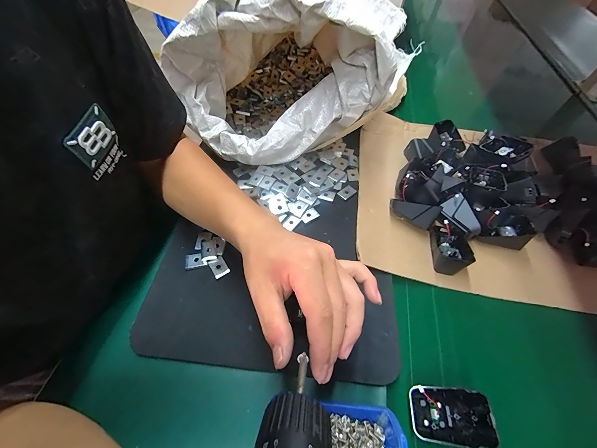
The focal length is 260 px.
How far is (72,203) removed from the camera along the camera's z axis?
0.206 meters

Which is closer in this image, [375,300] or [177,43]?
[375,300]

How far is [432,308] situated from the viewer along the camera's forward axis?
1.101 ft

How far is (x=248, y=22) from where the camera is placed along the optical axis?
32.0cm

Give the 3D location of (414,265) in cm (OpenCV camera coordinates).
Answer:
(15.6, 5.6, 34.8)

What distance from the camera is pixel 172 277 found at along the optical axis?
331mm

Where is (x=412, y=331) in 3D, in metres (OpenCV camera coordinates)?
(0.141, 0.133, 0.321)

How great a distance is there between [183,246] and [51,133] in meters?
0.198

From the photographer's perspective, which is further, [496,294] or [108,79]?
[496,294]

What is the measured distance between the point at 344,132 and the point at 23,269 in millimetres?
419

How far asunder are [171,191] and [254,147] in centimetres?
14.4

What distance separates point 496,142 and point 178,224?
549 mm

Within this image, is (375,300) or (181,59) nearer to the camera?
(375,300)

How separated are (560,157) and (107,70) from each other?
0.715 metres

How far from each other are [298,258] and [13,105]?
8.03 inches

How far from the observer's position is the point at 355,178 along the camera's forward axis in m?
0.438

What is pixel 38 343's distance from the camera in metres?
0.237

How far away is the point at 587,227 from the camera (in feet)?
1.198

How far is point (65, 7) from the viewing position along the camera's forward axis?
171mm

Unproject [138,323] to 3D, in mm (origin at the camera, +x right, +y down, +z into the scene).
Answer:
(-184, 115, 298)

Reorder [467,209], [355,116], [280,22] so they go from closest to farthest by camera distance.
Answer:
[280,22]
[467,209]
[355,116]

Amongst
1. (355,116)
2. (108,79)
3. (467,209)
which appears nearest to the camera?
(108,79)

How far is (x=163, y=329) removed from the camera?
0.294 metres
